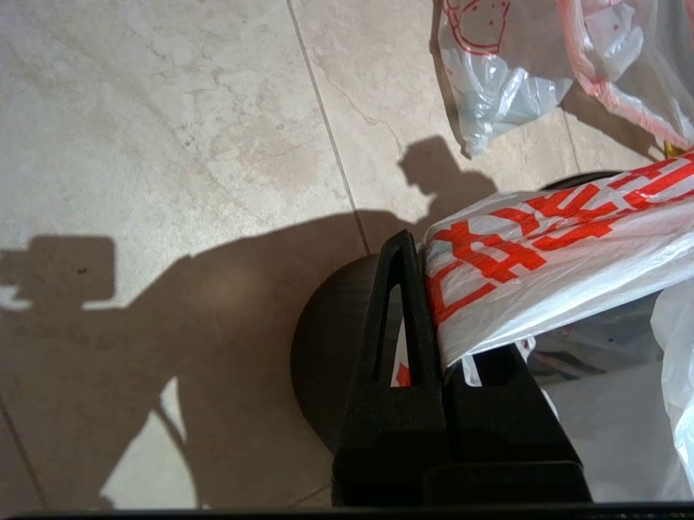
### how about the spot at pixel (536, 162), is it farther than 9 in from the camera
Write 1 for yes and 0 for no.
1

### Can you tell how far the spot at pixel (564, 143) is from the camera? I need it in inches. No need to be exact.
21 in.

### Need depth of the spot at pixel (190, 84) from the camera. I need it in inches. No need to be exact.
About 16 in from the camera.

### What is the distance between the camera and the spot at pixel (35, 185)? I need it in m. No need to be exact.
Estimated at 0.36 m.

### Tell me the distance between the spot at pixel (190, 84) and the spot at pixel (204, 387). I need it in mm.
Somewhere around 255 mm.

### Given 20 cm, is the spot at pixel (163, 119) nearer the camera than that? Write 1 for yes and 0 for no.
0

